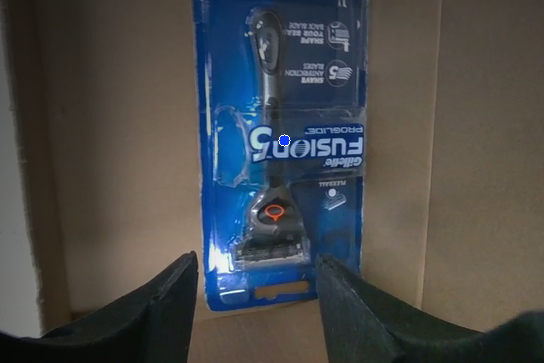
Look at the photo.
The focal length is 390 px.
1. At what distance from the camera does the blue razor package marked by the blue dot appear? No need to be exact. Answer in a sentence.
Looking through the camera, the blue razor package marked by the blue dot is about 20 cm away.
